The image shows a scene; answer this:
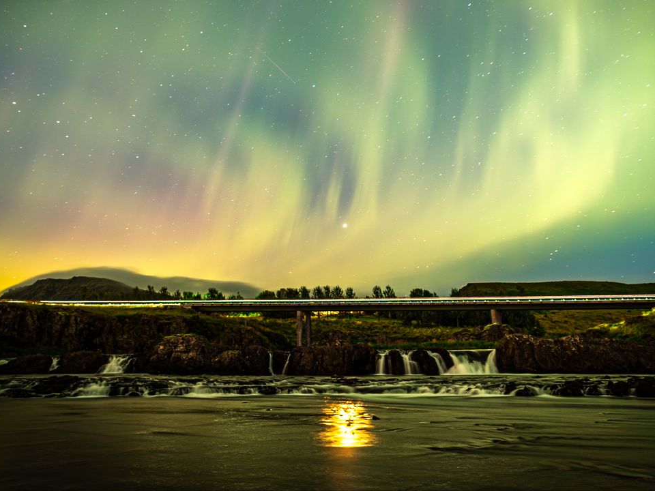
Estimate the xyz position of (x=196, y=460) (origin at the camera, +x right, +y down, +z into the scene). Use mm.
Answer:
(-2341, 3884, 8191)

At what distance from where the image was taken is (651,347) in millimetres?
44141

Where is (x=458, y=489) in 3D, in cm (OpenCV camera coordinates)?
(170, 317, 578)

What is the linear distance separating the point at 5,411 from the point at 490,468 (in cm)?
2042

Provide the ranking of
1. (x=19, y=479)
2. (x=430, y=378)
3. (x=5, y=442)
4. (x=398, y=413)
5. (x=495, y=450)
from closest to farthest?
(x=19, y=479)
(x=495, y=450)
(x=5, y=442)
(x=398, y=413)
(x=430, y=378)

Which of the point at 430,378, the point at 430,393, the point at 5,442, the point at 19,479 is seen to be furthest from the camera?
the point at 430,378

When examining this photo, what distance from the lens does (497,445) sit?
9593mm

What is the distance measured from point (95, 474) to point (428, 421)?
10481 millimetres

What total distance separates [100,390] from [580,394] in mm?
28157

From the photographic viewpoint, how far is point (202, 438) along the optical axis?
11.0 metres

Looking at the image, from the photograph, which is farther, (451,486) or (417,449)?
(417,449)

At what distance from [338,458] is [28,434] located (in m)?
9.50

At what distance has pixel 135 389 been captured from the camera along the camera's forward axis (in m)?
28.1

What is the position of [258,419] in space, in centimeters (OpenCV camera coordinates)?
(-229, 584, 1514)

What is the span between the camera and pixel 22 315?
255 feet

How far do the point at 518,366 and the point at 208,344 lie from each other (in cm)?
3376

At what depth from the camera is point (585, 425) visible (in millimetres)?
13028

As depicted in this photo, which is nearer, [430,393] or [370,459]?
[370,459]

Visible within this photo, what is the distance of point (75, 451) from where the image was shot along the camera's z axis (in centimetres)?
962

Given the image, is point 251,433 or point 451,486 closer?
point 451,486

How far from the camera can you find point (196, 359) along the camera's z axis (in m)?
46.7

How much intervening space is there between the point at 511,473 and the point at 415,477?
154 cm

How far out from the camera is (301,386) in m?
30.1
